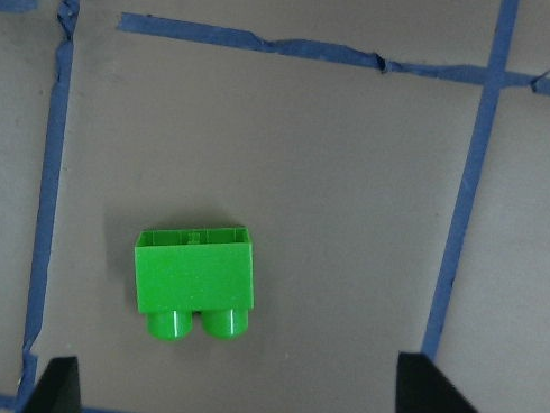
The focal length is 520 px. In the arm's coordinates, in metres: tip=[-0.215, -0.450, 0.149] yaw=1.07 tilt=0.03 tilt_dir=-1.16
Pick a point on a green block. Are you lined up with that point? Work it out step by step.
Green block: pixel (195, 269)
Where the gripper would land: (224, 263)
Error right in the picture ≈ -0.016 m
Error up in the picture ≈ -0.003 m
Picture right, in the arm's axes = (cos(yaw), sin(yaw)) = (cos(1.07), sin(1.07)) = (0.480, 0.877)
Picture up, in the arm's axes = (-sin(yaw), cos(yaw)) = (-0.877, 0.480)
Move = error right · picture right + error up · picture up = -0.016 · (0.480, 0.877) + (-0.003) · (-0.877, 0.480) = (-0.005, -0.015) m
New position = tip + move = (-0.215, -0.450) + (-0.005, -0.015) = (-0.220, -0.465) m
Distance to move = √((-0.005)² + (-0.015)²) = 0.016 m
Lined up (within 0.02 m)? 0.016 < 0.02, so yes
